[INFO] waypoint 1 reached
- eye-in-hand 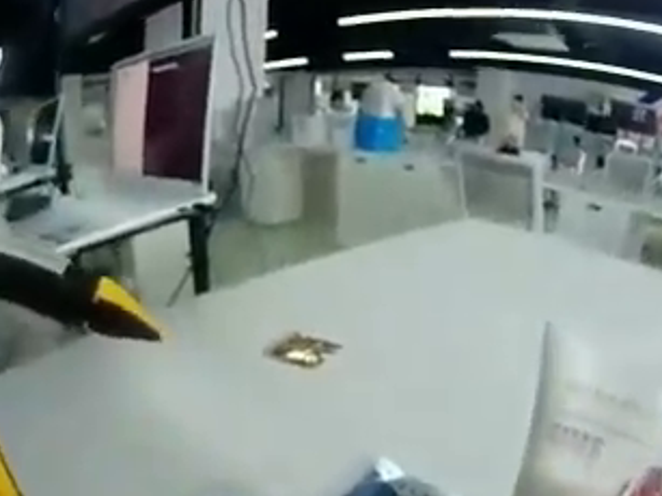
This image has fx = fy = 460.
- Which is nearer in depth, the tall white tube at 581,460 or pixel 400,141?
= tall white tube at 581,460
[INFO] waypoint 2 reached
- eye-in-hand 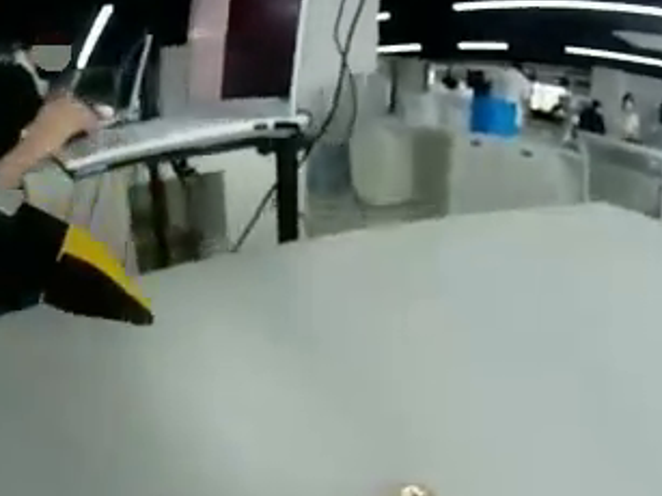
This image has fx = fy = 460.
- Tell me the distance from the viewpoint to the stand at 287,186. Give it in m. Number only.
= 0.69
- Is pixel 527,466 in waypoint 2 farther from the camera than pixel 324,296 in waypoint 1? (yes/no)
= no
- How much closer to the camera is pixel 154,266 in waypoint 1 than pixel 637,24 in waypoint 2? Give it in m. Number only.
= 1.59
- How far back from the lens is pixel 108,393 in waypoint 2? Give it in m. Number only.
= 0.25
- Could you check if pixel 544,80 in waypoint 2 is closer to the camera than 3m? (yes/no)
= no
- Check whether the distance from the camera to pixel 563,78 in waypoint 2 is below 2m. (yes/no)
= no
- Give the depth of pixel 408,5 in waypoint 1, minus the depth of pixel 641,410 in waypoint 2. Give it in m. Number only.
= 4.35
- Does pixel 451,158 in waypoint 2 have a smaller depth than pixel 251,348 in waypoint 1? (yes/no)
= no
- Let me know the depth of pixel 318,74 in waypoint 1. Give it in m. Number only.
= 5.10
